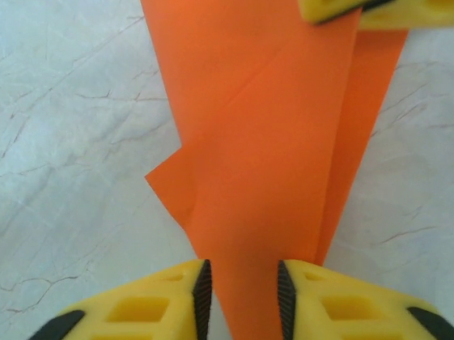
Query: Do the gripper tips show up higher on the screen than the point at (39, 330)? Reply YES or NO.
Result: YES.
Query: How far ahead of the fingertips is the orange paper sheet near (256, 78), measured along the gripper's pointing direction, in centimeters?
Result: 5.3 cm along the approach axis.
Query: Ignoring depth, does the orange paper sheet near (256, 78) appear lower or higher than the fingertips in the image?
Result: The orange paper sheet near (256, 78) is higher in the image.
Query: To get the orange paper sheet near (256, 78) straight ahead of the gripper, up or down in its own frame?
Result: Move up.
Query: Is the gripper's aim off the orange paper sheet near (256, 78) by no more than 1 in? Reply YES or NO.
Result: NO.
